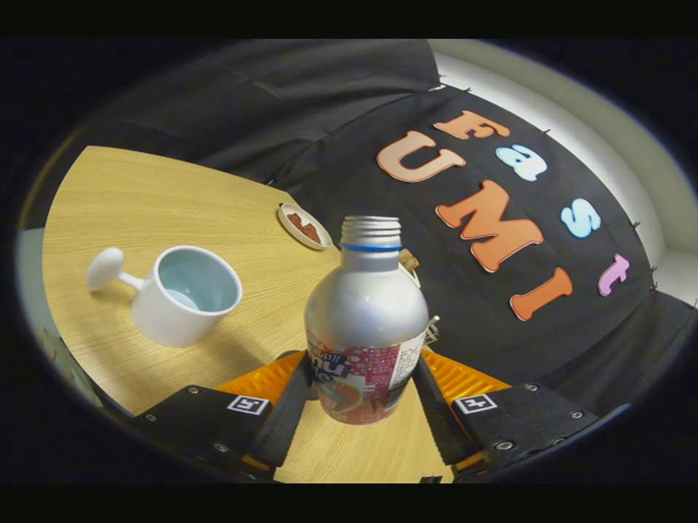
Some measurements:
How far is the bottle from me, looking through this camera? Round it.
9 cm.

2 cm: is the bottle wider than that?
Yes.

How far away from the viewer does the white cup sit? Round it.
19 cm.

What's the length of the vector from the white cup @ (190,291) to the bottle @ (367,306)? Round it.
19 cm.

